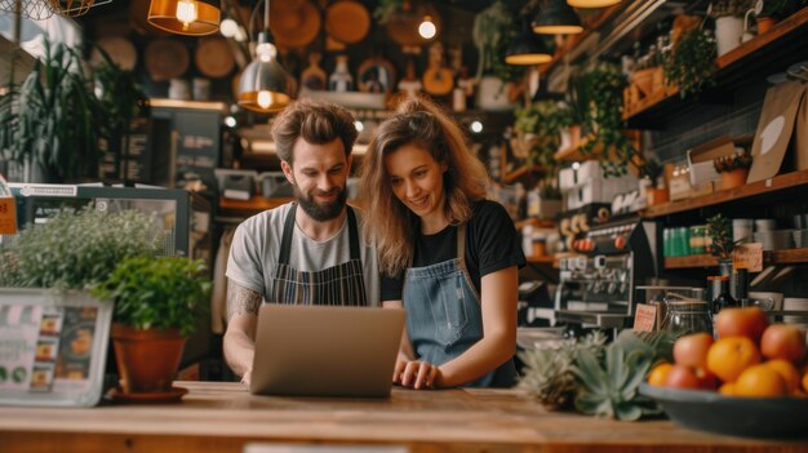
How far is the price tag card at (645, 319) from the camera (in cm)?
300.3
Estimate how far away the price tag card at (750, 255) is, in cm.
352.7
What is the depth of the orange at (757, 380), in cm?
145.9
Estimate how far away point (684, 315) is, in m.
2.383
